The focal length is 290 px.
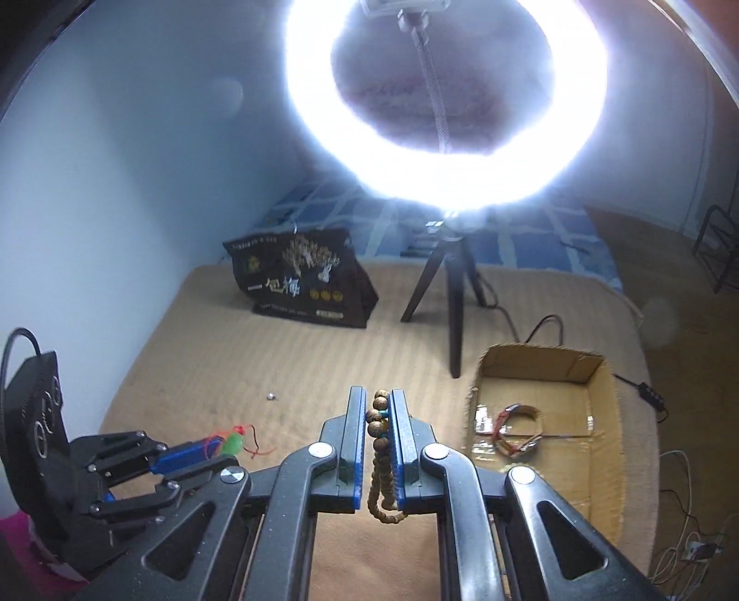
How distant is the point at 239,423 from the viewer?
361 millimetres

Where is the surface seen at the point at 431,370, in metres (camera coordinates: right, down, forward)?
(0.079, 0.065, 0.371)

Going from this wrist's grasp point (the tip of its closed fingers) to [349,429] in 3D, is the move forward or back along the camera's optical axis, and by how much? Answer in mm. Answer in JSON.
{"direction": "back", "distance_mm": 40}

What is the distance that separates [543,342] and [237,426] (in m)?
0.459

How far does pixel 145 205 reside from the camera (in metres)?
0.468

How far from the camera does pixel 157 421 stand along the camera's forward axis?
0.377 m

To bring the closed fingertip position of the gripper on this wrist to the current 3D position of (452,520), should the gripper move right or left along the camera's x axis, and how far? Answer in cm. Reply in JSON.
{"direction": "right", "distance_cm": 1.7}

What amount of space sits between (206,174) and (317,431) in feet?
2.389

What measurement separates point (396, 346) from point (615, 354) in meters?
0.350

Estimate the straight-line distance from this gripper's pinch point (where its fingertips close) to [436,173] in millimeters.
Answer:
202

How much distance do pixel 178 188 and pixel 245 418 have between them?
602 mm

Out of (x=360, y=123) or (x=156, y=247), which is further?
(x=156, y=247)

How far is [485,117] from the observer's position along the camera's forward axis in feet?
0.551

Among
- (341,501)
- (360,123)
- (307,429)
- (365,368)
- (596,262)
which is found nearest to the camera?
(341,501)

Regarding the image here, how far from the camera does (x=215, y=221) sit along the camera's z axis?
2.266 ft

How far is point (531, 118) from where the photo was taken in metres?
0.145

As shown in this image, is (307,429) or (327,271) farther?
(327,271)

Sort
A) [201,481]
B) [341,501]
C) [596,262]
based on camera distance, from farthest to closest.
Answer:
[596,262]
[201,481]
[341,501]

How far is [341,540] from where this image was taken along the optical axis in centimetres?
24.1

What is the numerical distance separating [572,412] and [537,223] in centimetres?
48.2

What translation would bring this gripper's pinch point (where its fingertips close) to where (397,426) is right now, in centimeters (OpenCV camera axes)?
(0.8, -0.1, -3.7)

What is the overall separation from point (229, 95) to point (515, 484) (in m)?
1.019

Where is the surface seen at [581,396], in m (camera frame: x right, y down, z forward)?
(0.271, 0.097, 0.285)

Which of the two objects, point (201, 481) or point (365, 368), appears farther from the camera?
point (365, 368)

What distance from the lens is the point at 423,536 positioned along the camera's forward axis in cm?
23.2

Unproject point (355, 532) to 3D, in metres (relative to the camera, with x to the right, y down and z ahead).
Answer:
(-0.018, 0.229, 0.246)

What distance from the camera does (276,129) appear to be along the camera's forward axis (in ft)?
2.697
